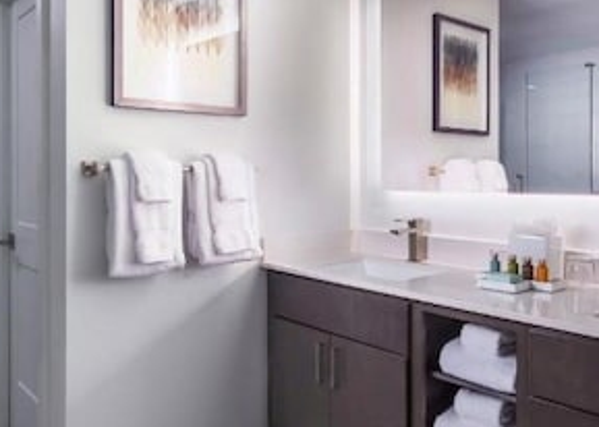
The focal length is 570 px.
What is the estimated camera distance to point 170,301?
2048 millimetres

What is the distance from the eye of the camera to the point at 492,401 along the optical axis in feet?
5.59

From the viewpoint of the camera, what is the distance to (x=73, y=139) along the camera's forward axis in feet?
5.82

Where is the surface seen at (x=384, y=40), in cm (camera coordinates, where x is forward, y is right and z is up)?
(252, 37, 78)

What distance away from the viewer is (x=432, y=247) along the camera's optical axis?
2379mm

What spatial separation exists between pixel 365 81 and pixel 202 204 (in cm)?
106

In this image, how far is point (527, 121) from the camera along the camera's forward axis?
6.87 feet

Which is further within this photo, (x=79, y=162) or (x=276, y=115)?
(x=276, y=115)

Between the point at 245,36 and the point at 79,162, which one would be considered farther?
the point at 245,36

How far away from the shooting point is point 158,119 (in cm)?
197

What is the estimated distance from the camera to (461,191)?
2305 mm

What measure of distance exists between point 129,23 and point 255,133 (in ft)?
2.16

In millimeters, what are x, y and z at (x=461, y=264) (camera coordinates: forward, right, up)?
(2301, 628, -190)

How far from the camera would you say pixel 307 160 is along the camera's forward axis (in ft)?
8.10

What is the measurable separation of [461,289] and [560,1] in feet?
3.49

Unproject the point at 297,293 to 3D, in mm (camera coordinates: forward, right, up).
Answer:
(2190, -15, -294)

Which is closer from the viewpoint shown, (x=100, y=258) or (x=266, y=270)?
(x=100, y=258)

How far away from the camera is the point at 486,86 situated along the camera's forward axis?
220 centimetres

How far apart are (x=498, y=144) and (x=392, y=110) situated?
0.52 metres

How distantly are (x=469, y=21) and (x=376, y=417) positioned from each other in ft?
5.00

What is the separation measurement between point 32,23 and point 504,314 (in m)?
2.14
